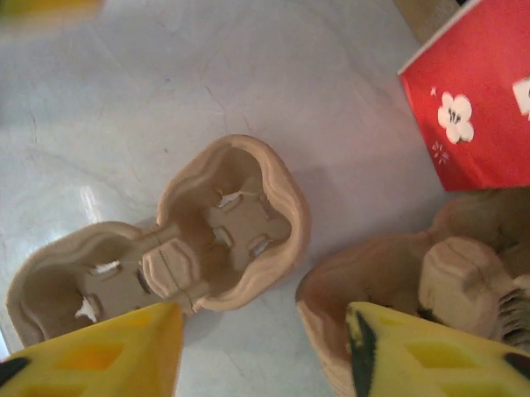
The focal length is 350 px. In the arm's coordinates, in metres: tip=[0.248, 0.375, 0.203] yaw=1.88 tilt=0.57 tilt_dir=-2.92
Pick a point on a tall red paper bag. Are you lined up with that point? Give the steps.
Tall red paper bag: at (474, 81)
Where the gripper would land: (251, 266)
Offset right in the picture ≈ 0.136 m
Offset up in the picture ≈ 0.114 m
Picture right, in the arm's axes = (cos(yaw), sin(yaw)) = (cos(1.88), sin(1.88)) = (-0.304, 0.953)
Picture up, in the arm's axes = (-sin(yaw), cos(yaw)) = (-0.953, -0.304)
Move = offset right · picture right + offset up · picture up = 0.136 · (-0.304, 0.953) + 0.114 · (-0.953, -0.304) = (-0.150, 0.095) m
Goal = tip + move = (0.248, 0.375) + (-0.150, 0.095) = (0.098, 0.470) m
Distance to move = √((-0.150)² + 0.095²) = 0.178 m
Lined up (within 0.02 m)? 0.178 ≥ 0.02, so no
